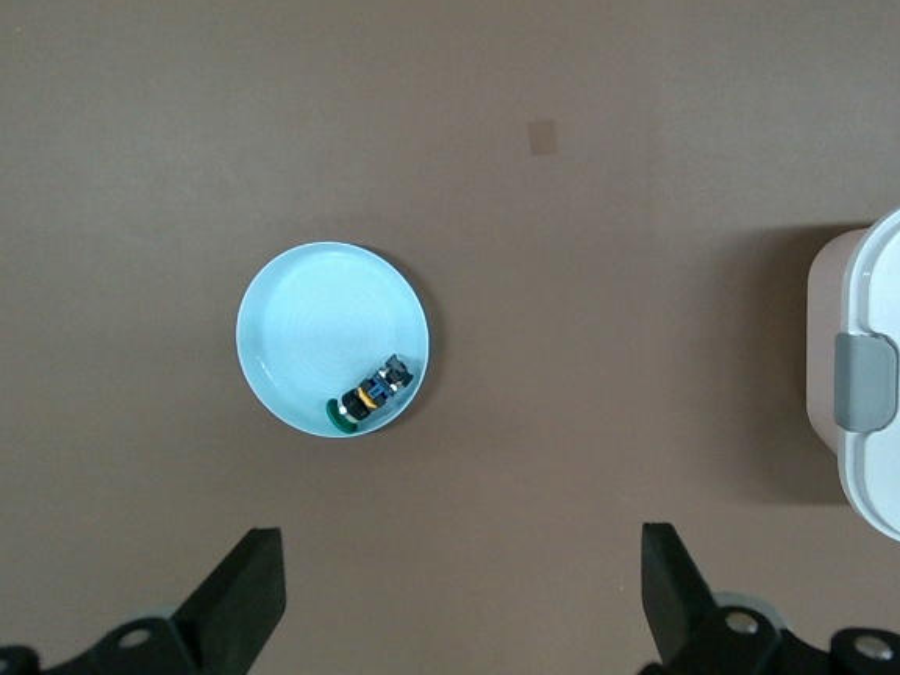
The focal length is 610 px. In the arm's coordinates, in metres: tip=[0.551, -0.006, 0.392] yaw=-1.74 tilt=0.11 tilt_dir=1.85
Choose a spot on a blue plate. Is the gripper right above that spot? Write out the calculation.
Blue plate: pixel (328, 308)
Spot straight below the gripper: (535, 315)
Gap right in the picture ≈ -0.196 m
Gap up in the picture ≈ 0.008 m
Picture right, in the arm's axes = (cos(yaw), sin(yaw)) = (cos(-1.74), sin(-1.74)) = (-0.168, -0.986)
Picture up, in the arm's axes = (-sin(yaw), cos(yaw)) = (0.986, -0.168)
Move = gap right × picture right + gap up × picture up = -0.196 × (-0.168, -0.986) + 0.008 × (0.986, -0.168) = (0.041, 0.192) m
New position = tip + move = (0.551, -0.006) + (0.041, 0.192) = (0.592, 0.186) m
Length of the move = √(0.041² + 0.192²) = 0.196 m
Lined up (within 0.02 m)? 0.196 ≥ 0.02, so no
